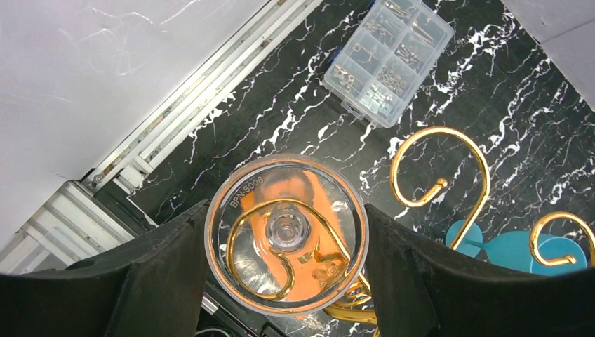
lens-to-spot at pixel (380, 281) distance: 5 inches.
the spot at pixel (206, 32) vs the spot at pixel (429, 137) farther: The spot at pixel (429, 137).
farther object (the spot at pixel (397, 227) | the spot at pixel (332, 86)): The spot at pixel (332, 86).
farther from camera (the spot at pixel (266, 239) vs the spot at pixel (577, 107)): The spot at pixel (577, 107).
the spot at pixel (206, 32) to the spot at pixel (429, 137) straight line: 16 inches.
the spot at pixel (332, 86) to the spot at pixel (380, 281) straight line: 16 inches.
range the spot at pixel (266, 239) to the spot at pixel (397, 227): 2 inches.
